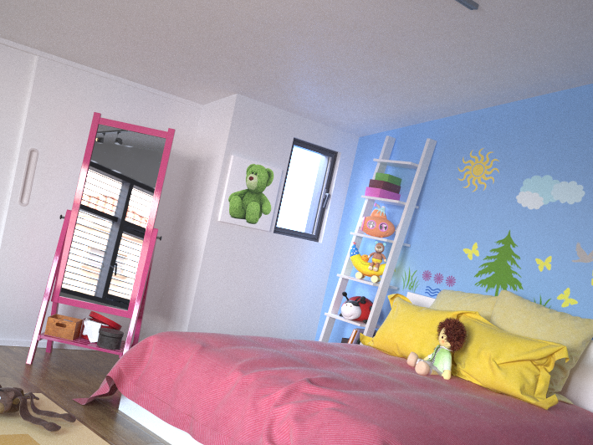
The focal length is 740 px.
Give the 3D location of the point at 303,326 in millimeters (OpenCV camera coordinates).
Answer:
(50, 785, 5554)

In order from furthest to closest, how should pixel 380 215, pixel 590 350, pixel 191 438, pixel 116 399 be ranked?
1. pixel 380 215
2. pixel 590 350
3. pixel 116 399
4. pixel 191 438

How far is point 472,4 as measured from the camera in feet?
11.5

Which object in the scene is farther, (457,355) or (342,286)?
(342,286)

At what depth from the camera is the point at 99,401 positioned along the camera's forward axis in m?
3.65

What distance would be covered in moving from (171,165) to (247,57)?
1.09m

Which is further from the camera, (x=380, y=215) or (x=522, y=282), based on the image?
(x=380, y=215)

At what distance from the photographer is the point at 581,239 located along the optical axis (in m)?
4.31

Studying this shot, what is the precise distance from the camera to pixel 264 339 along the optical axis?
12.5 ft

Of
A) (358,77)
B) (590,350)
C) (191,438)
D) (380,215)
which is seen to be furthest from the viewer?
(380,215)

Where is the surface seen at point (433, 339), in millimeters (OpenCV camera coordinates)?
(758, 647, 4111)

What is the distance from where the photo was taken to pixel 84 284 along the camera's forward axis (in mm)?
4257

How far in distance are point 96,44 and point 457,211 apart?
2.49 metres

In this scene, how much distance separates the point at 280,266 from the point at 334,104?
1.20 meters

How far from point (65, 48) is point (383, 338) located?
248 centimetres

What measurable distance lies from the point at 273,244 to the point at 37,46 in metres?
2.04

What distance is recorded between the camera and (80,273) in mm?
4261

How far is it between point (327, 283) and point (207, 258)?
1.17m

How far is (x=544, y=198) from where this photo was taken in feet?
14.8

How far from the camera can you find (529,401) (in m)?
3.63

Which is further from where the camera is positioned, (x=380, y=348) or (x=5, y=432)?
(x=380, y=348)

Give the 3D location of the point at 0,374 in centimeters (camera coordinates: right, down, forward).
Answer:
(-153, 79, 374)

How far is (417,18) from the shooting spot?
3.70 meters
